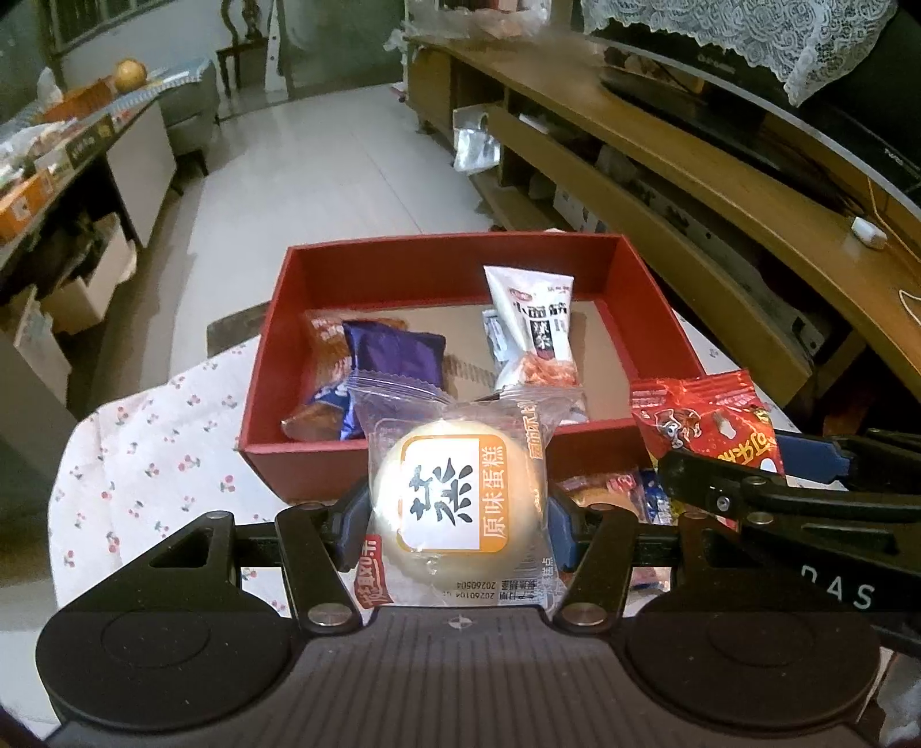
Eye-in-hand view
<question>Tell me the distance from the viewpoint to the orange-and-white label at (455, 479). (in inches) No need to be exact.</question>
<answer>5</answer>
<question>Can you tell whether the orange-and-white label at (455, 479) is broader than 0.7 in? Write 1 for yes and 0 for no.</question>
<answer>1</answer>
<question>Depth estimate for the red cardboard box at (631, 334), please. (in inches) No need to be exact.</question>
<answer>13</answer>
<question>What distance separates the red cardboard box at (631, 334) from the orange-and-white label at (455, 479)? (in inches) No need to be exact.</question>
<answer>11</answer>
